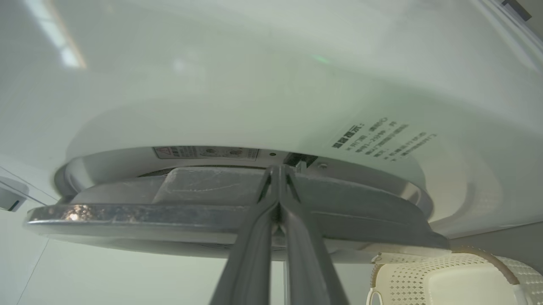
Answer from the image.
**Question:** Estimate depth: point (474, 275).
**Answer:** 37.1 centimetres

**Question:** How far do you reckon point (474, 275) is from point (415, 286)?
**Answer:** 11.4 centimetres

**Question:** Depth estimate for point (401, 281), please.
**Answer:** 44.8 centimetres

**Question:** closest to cam between point (486, 275) and point (415, 286)?
**Answer:** point (486, 275)

